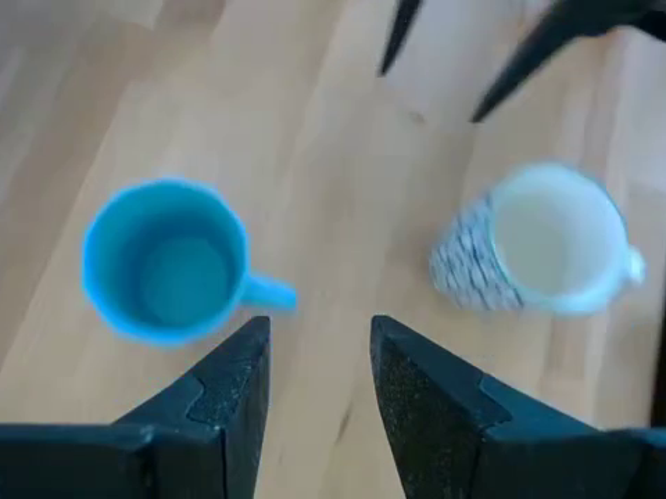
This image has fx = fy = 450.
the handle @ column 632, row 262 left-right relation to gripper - right
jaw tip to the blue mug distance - 218 mm
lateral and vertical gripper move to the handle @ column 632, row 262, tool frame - right: 191 mm / down: 35 mm
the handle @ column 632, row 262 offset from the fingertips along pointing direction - 140 mm
